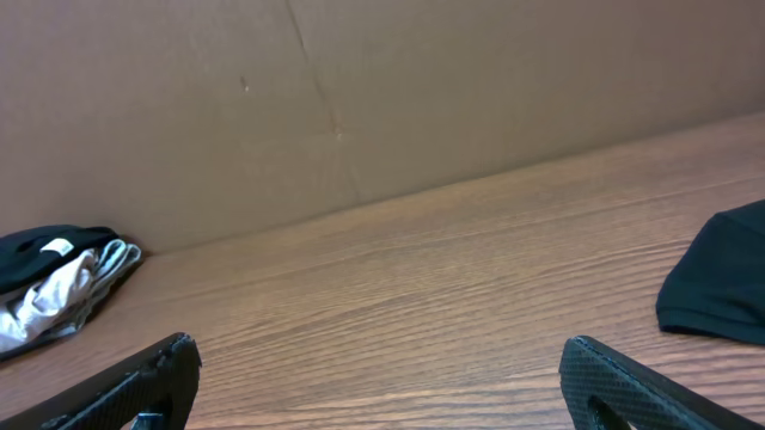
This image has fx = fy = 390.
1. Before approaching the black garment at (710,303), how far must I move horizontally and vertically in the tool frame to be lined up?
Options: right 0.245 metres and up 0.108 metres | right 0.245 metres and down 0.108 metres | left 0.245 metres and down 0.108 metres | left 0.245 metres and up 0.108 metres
right 0.245 metres and down 0.108 metres
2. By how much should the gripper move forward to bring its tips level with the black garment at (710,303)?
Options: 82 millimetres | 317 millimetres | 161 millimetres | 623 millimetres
161 millimetres
